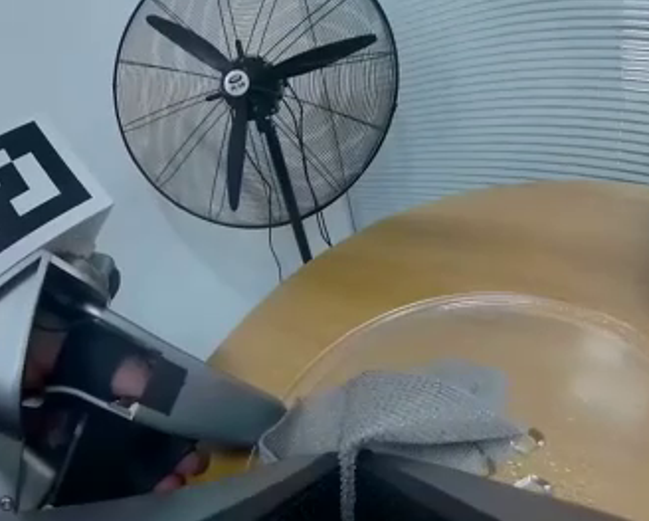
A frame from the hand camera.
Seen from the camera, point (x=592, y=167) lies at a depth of 536 mm.
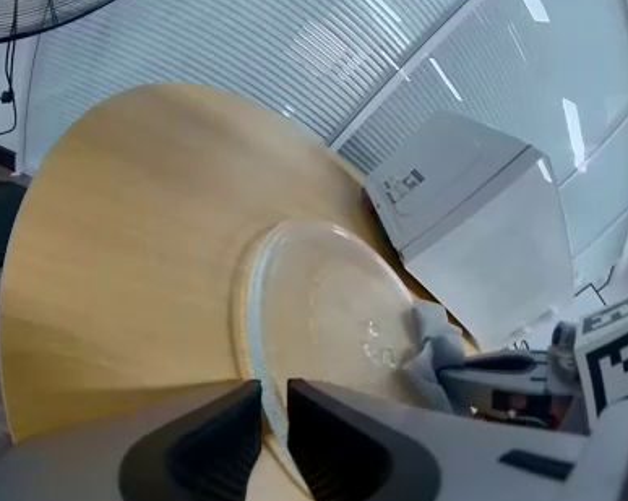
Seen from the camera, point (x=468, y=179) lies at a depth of 321 mm.
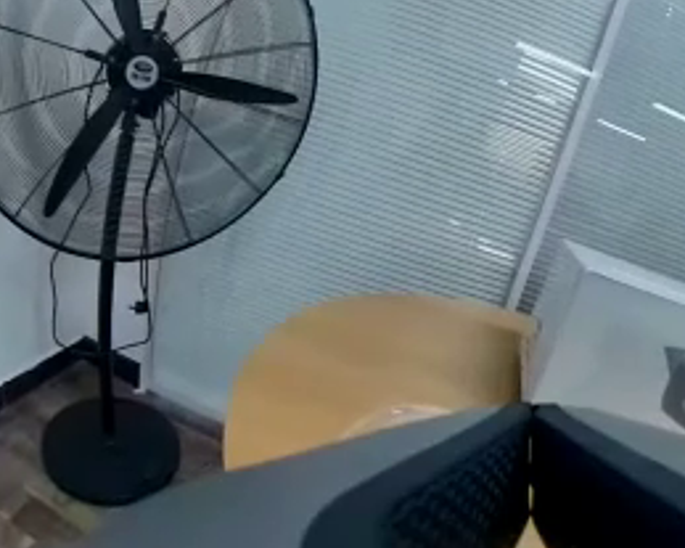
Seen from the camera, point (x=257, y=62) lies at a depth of 858 mm.
